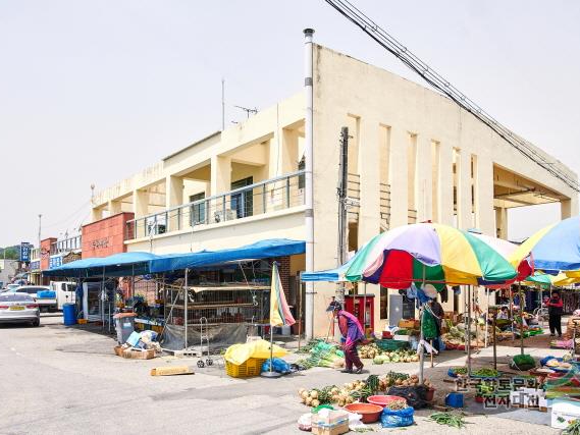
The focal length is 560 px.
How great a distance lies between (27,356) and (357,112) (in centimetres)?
1319

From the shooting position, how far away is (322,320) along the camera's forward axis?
724 inches

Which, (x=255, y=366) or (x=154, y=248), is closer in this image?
(x=255, y=366)

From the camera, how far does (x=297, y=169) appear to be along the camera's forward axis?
21.7 meters

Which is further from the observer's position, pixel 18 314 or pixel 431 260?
pixel 18 314

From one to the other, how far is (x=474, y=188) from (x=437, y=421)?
19.5 metres

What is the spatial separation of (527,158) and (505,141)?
111 inches

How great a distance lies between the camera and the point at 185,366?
1321 cm

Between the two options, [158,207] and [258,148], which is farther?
[158,207]

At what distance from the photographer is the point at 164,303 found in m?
17.6

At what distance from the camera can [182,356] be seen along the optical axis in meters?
15.4

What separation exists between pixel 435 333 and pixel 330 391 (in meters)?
4.88

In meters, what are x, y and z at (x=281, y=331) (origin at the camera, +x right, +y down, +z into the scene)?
(-0.29, 4.06, 19.87)

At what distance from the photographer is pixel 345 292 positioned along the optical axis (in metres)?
18.9

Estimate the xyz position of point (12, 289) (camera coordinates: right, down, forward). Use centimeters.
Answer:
(-1938, 506, 3948)

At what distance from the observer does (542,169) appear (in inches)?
1246

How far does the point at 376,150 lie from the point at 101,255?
2129 cm

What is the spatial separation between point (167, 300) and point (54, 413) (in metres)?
9.29

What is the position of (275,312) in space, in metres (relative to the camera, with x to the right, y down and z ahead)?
(-0.32, 2.16, 12.75)

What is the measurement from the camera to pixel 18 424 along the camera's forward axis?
27.4 ft

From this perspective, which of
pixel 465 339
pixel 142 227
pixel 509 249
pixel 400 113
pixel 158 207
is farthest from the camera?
pixel 158 207

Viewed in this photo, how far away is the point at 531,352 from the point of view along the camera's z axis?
53.4 feet

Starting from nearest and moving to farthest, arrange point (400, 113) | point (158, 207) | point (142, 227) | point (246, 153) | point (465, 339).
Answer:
point (465, 339)
point (400, 113)
point (246, 153)
point (142, 227)
point (158, 207)
